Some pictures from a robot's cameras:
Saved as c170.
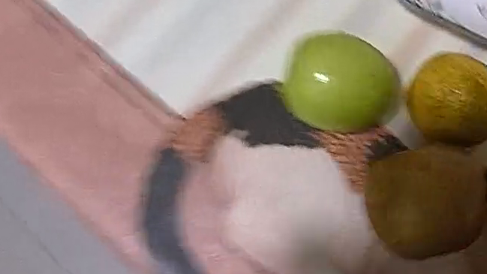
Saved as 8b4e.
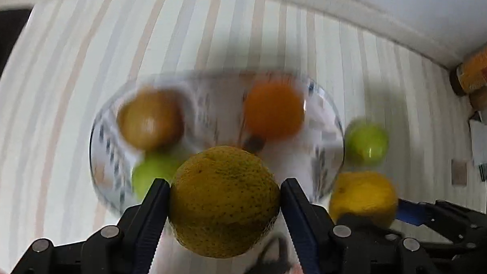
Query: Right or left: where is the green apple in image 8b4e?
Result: Right
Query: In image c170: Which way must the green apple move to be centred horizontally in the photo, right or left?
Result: Left
